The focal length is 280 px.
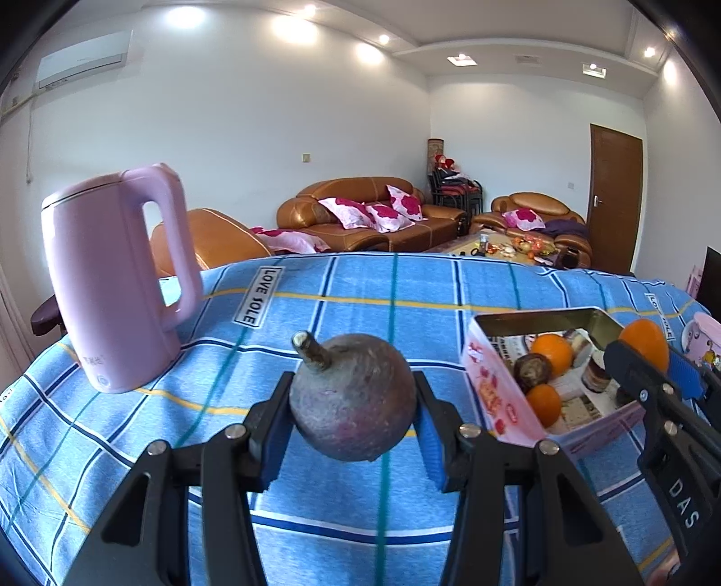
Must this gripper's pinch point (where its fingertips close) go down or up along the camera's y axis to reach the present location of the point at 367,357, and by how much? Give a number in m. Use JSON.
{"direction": "up", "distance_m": 0.019}

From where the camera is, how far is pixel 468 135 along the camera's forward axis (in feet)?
10.98

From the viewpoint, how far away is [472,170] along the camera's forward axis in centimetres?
355.7

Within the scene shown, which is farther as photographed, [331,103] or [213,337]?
[331,103]

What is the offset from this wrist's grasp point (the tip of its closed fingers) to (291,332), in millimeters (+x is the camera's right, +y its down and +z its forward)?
(-64, -10, 155)

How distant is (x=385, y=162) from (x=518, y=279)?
3.41 m

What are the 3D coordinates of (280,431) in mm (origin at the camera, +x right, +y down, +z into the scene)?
(-24, 41, 84)

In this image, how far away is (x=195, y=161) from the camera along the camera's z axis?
1.64 meters

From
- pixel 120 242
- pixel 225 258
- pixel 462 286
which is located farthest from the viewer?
pixel 225 258

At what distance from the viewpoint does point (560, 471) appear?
0.164 ft

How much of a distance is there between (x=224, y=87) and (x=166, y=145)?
2.304ft

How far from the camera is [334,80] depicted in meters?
2.22

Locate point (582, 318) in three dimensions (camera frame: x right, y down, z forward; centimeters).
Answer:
(28.3, 1.3, 25.1)

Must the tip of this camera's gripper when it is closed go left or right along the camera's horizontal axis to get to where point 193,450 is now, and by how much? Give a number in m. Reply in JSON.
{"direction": "left", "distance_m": 0.049}

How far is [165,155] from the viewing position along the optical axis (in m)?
1.45

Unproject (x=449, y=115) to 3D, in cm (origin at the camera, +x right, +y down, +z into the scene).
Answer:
(154.4, -305.6, 338.9)

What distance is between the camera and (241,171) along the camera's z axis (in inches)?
77.47

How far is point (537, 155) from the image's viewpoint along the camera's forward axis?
2802 mm

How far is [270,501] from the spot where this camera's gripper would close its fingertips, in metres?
0.10

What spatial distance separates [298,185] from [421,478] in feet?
8.76

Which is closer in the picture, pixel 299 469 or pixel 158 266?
pixel 299 469

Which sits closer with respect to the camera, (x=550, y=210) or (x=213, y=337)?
(x=213, y=337)

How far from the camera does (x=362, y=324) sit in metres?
0.29

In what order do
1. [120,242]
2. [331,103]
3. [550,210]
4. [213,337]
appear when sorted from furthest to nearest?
[550,210], [331,103], [213,337], [120,242]

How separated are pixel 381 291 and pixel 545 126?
4320 millimetres

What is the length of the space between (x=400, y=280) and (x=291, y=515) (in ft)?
0.87

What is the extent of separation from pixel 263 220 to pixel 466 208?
261.8 cm
